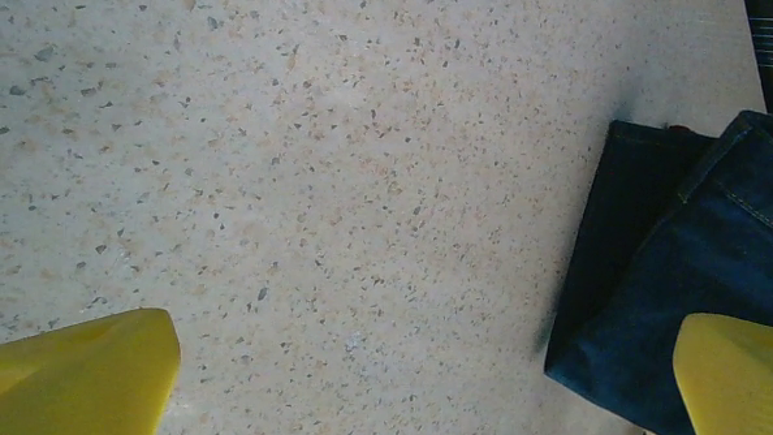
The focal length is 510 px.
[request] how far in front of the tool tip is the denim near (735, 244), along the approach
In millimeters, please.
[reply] About 182 mm.
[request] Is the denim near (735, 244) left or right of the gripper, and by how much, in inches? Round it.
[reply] Just about 7 in right.
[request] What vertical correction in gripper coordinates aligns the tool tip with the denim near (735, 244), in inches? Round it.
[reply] Shift 4 in down.
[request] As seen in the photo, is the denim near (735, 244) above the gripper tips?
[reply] Yes.
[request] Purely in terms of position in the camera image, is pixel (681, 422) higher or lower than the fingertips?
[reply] Pixel (681, 422) is lower in the camera image.
